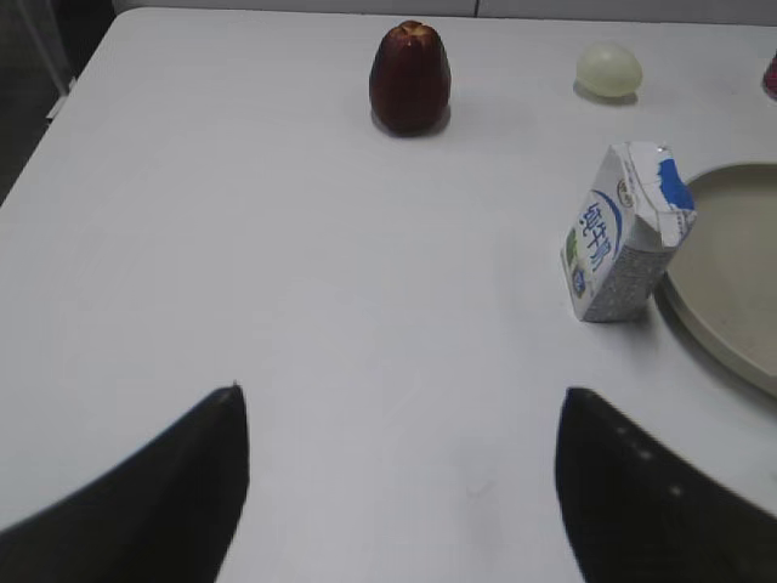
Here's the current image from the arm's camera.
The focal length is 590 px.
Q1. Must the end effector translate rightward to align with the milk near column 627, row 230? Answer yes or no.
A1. yes

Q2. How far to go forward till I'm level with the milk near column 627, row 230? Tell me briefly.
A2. The milk near column 627, row 230 is 24.1 cm ahead.

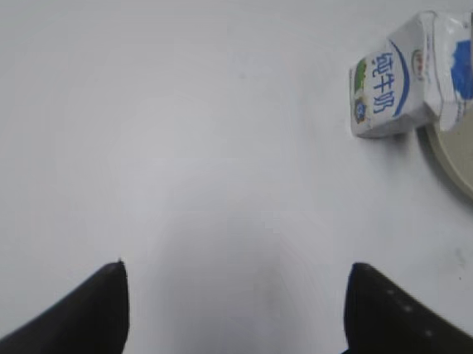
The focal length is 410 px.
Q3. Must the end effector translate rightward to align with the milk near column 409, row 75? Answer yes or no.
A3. yes

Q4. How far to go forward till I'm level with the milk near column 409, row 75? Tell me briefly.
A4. The milk near column 409, row 75 is 18.9 cm ahead.

